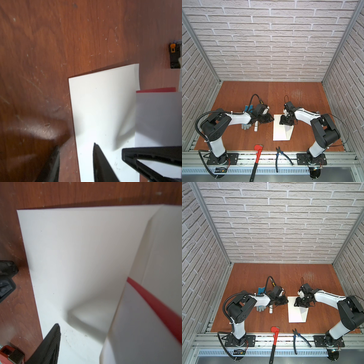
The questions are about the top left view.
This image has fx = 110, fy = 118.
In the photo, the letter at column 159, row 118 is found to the right of the gripper.
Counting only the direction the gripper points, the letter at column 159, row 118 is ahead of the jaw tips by 42 millimetres.
